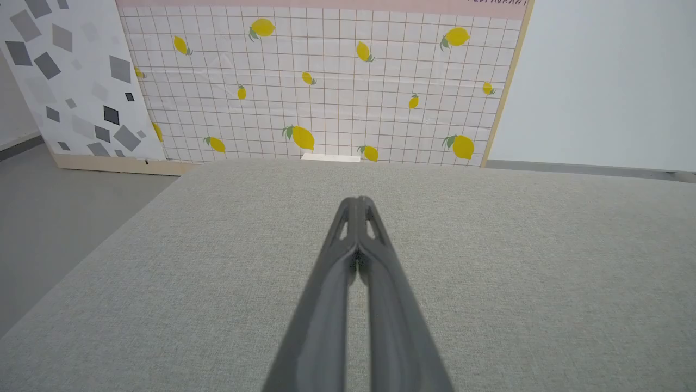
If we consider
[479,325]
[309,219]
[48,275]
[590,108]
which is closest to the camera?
[479,325]

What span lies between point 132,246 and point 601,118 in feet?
4.994

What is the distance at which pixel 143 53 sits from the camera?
86.9 cm

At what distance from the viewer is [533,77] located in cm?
98.6

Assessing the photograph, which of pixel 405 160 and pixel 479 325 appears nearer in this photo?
pixel 479 325

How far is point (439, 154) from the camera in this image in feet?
3.230

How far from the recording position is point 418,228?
32.3 cm

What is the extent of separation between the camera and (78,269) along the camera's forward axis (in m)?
0.282

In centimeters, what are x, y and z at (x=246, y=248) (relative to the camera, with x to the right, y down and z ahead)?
(-11.1, 6.9, 29.8)

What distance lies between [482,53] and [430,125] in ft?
0.855

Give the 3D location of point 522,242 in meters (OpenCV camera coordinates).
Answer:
(0.202, 0.065, 0.303)

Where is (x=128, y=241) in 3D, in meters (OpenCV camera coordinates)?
(-0.265, 0.067, 0.319)

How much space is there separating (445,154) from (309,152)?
1.650 feet

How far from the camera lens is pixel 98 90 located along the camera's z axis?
94.0 cm

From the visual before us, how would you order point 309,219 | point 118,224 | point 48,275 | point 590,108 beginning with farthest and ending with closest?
1. point 590,108
2. point 118,224
3. point 48,275
4. point 309,219

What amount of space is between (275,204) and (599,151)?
4.641 feet

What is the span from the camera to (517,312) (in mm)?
232

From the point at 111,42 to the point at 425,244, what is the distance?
1160 millimetres

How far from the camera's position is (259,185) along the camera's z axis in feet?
1.365

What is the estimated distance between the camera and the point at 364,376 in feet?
0.630

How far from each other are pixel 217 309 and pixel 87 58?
1150 millimetres

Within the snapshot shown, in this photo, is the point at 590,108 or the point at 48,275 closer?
the point at 48,275

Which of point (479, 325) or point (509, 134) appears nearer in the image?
point (479, 325)
